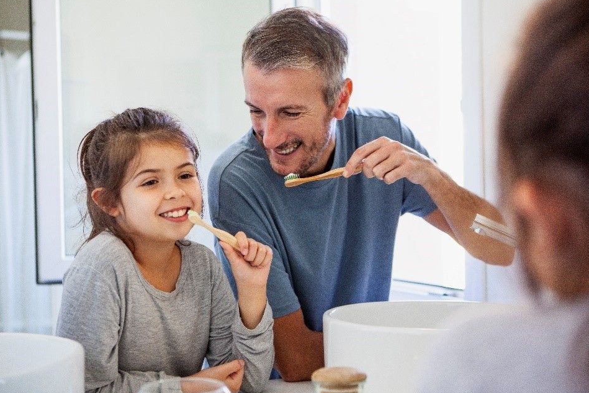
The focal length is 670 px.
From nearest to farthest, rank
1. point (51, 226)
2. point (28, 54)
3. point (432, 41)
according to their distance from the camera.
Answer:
point (432, 41)
point (51, 226)
point (28, 54)

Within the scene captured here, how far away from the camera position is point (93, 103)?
7.13ft

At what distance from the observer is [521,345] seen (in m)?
0.38

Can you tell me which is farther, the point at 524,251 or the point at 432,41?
the point at 432,41

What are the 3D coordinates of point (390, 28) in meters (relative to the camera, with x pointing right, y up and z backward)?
(0.28, 0.48, -1.93)

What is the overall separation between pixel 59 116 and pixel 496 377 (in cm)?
189

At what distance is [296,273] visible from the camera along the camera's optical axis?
1202 millimetres

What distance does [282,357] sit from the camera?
39.8 inches

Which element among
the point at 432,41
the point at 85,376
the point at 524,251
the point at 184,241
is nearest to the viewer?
the point at 524,251

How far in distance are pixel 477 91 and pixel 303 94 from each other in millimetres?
448

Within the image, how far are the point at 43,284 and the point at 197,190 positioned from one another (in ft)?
4.10

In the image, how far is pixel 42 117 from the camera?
6.62 feet

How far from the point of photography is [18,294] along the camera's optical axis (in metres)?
3.11

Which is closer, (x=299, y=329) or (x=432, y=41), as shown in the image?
(x=299, y=329)

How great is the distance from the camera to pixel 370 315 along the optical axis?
90 centimetres

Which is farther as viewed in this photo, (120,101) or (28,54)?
(28,54)

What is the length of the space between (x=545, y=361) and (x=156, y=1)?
2148 millimetres

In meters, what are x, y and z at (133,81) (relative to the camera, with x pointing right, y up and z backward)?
(-0.54, 0.38, -2.23)

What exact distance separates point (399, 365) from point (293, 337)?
0.39 metres

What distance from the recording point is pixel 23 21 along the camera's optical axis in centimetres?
319

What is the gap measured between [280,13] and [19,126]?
7.02 feet

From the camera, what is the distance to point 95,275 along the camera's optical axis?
0.89m

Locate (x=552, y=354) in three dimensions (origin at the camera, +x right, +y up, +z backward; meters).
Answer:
(0.14, -0.09, -0.36)
